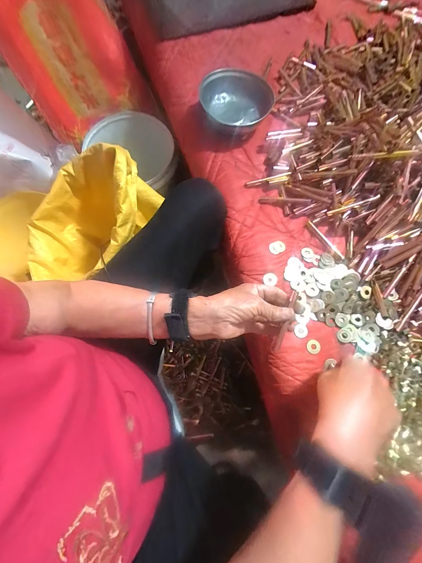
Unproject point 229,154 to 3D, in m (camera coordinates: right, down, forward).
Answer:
(0.038, -0.252, 0.481)

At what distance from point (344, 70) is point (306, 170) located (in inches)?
12.40

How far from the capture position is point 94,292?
32.0cm

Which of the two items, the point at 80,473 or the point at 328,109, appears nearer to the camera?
the point at 80,473

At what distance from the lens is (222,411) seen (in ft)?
2.260

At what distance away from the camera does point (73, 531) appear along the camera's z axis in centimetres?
18.4

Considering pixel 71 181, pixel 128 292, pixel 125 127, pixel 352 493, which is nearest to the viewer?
pixel 352 493

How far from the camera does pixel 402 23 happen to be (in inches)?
22.60

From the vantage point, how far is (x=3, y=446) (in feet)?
0.554

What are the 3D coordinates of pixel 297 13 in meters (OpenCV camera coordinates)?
(0.213, -0.659, 0.594)

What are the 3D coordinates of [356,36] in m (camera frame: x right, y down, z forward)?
(0.359, -0.603, 0.594)

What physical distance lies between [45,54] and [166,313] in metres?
0.770

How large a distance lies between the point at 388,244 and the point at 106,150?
536 mm

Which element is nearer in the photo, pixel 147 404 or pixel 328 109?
pixel 147 404

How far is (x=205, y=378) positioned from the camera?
678 mm

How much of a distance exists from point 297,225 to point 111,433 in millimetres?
423

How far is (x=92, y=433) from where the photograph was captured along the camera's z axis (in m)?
0.236

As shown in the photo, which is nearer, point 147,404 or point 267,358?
point 147,404

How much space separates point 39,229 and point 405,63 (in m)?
0.915

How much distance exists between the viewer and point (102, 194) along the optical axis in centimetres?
58.0

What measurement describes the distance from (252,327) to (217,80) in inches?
19.34

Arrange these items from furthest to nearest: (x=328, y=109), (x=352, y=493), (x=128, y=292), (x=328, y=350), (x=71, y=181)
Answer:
(x=71, y=181)
(x=328, y=109)
(x=328, y=350)
(x=128, y=292)
(x=352, y=493)

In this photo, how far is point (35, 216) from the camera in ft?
1.822
